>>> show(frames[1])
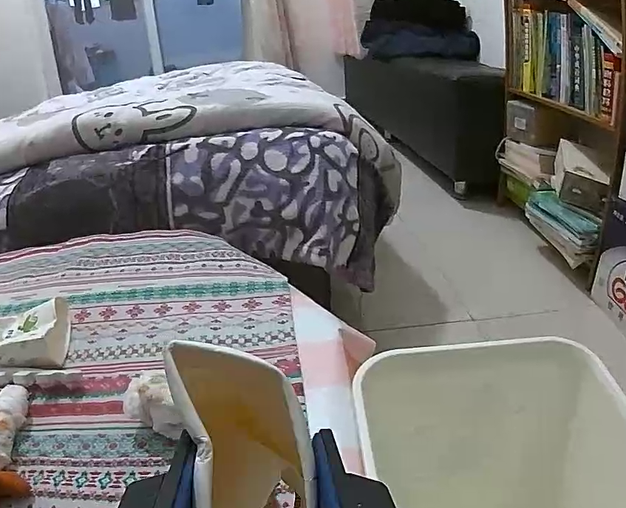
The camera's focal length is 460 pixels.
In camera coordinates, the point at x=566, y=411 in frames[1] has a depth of 35.7 cm.
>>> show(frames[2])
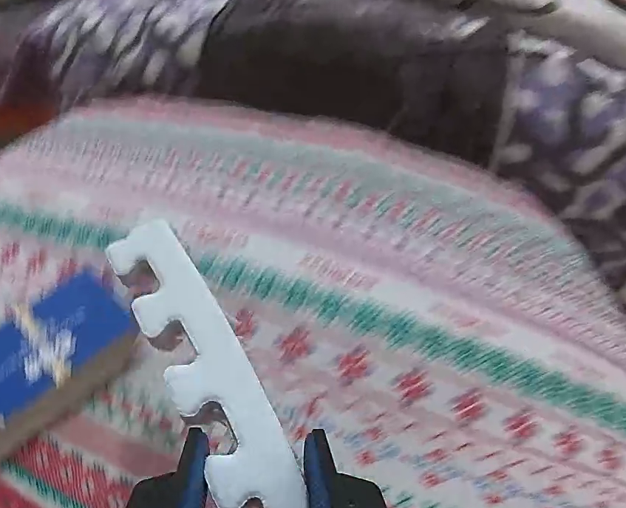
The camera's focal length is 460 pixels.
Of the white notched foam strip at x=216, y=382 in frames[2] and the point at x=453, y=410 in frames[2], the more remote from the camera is the point at x=453, y=410 in frames[2].
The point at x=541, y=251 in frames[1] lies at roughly 107.6 cm from the camera.
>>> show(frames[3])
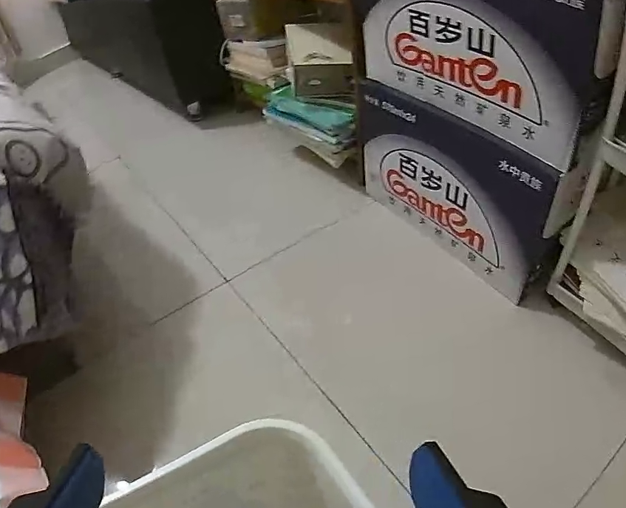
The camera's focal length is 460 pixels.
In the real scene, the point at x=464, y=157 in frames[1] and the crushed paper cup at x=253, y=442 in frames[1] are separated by 130.8 cm, point to point.
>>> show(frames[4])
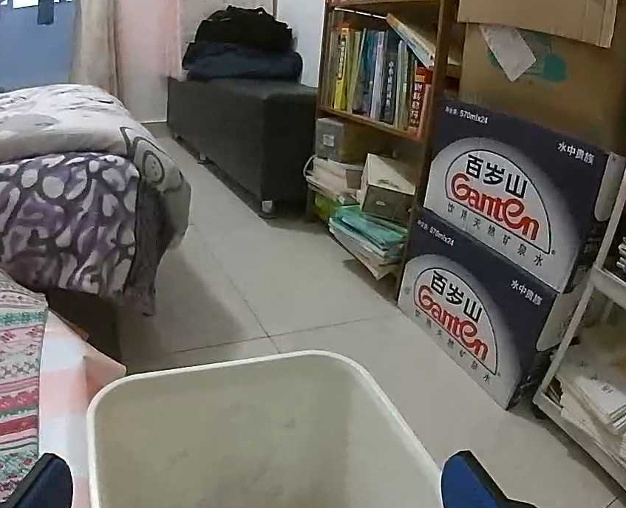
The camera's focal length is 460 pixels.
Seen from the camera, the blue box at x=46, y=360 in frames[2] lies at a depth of 18.0 cm.
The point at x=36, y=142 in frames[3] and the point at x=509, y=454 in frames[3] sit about 73.7 cm from each other.
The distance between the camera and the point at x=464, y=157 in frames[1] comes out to 128.6 cm.
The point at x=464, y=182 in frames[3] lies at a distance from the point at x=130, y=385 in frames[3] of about 56.9 cm.
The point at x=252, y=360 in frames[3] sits 62.1 cm from the camera.
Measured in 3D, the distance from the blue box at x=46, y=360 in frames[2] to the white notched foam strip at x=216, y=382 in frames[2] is 11.8 cm.
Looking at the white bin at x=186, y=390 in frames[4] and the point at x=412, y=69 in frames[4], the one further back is the point at x=412, y=69 in frames[4].
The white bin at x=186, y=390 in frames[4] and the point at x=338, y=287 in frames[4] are 74.3 cm apart.
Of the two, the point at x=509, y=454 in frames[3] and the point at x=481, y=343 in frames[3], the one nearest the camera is the point at x=509, y=454 in frames[3].
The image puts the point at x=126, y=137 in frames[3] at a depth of 117.9 cm.
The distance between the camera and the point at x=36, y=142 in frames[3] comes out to 52.2 cm.
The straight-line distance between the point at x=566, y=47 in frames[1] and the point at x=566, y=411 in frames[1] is 94.9 cm.
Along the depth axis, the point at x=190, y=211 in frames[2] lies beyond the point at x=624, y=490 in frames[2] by 10.6 cm.
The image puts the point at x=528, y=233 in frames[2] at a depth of 29.5 cm.
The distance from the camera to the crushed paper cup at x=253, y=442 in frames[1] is 11.1 cm.
